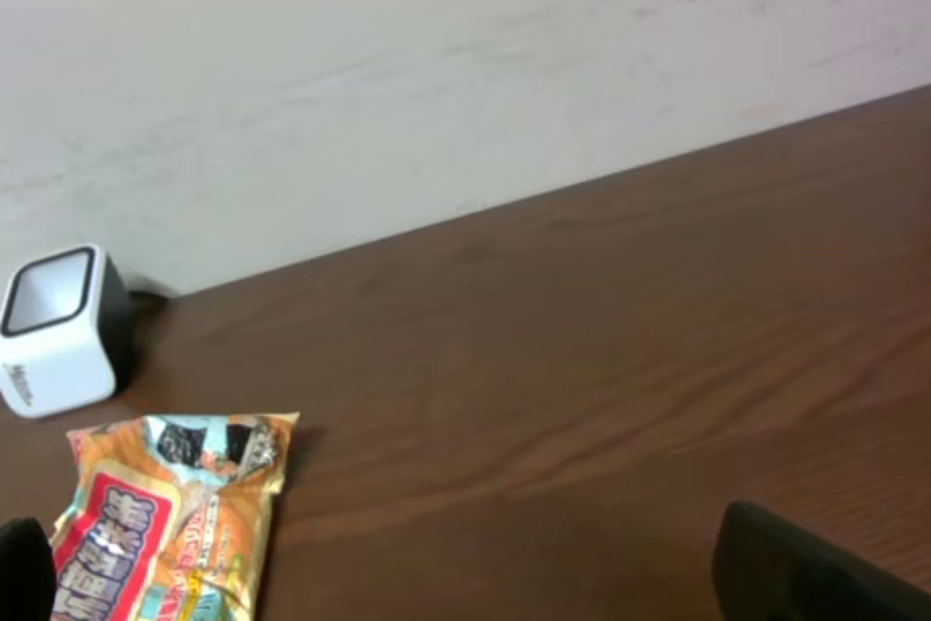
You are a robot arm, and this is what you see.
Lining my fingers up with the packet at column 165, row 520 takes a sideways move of 10 centimeters to the left.
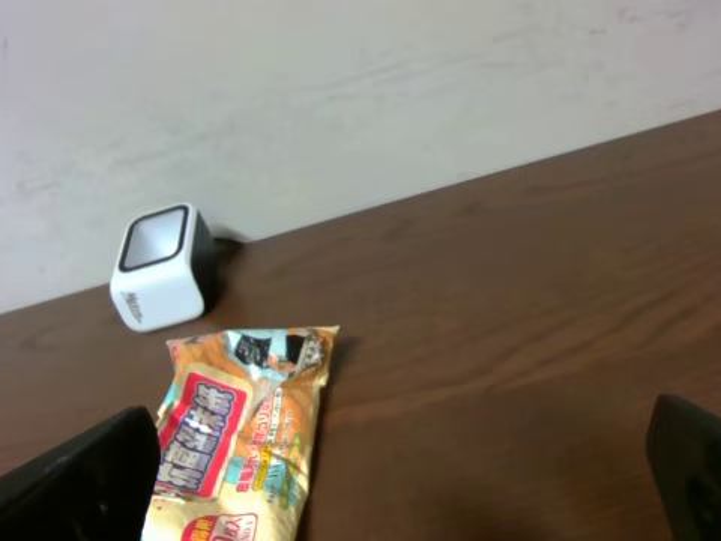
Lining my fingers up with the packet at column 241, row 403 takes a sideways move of 10 centimeters to the left.
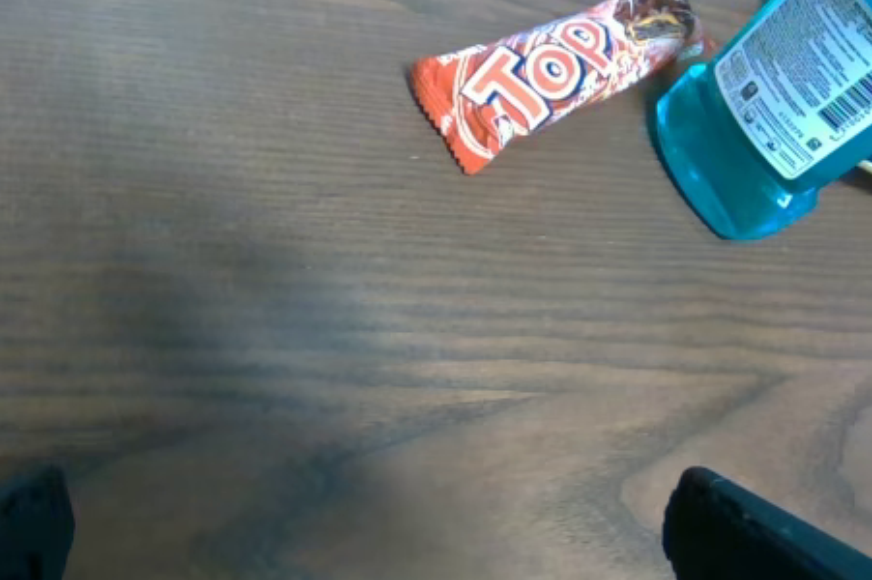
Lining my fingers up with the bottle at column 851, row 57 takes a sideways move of 16 centimeters to the right.
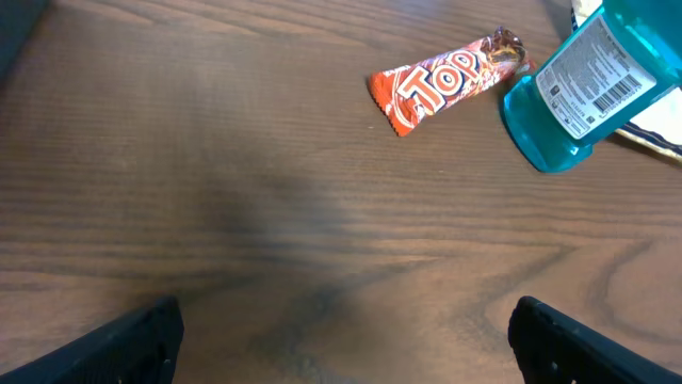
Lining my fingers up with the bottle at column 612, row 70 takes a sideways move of 16 centimeters to the right.
